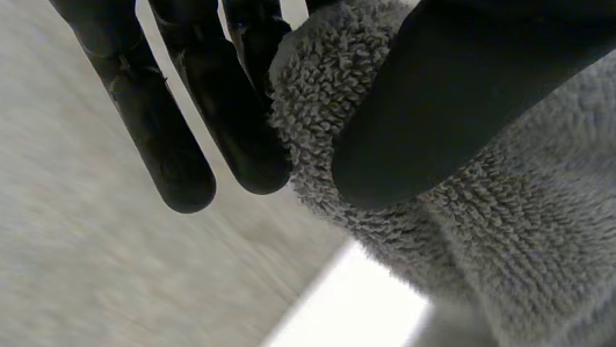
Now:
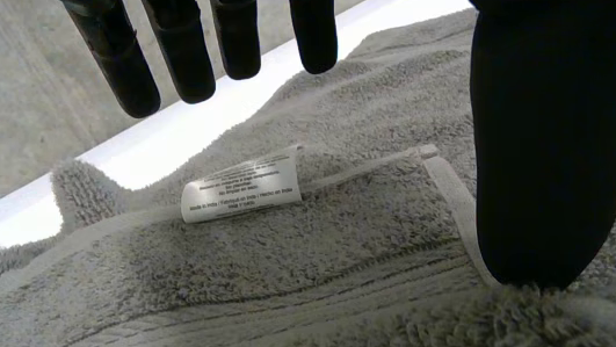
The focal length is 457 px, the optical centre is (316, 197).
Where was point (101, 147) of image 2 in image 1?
[308, 302]
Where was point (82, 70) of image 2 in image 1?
[273, 235]
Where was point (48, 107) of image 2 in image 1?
[254, 279]
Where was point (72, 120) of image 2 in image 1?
[275, 283]
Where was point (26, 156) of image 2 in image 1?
[247, 330]
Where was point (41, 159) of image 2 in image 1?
[260, 329]
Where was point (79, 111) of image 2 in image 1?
[279, 274]
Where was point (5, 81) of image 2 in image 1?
[217, 269]
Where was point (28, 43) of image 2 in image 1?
[227, 229]
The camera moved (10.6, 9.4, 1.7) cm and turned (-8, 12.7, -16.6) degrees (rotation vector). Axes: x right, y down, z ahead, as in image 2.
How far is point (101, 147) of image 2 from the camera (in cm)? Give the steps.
In image 1: (308, 302)
Lens distortion: small
Without the rotation = (308, 302) rotated by (8, -12.7, 16.6) degrees = (186, 218)
Disparity in x = 186 - 101 = 85 px
Pixels from centre = 186 - 316 = -130 px
Depth = (focal length * move right - pixels from centre * move ahead) / disparity = (457 * 10.6 - (-130) * 1.7) / 85 = (4844.2 - (-221)) / 85 = 5065.2 / 85 = 59.6 cm
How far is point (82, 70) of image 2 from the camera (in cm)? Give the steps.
In image 1: (273, 235)
Lens distortion: small
Without the rotation = (273, 235) rotated by (8, -12.7, 16.6) degrees = (168, 142)
Disparity in x = 168 - 82 = 86 px
Pixels from centre = 168 - 316 = -148 px
Depth = (focal length * move right - pixels from centre * move ahead) / disparity = (457 * 10.6 - (-148) * 1.7) / 86 = (4844.2 - (-251.6)) / 86 = 5095.8 / 86 = 59.3 cm
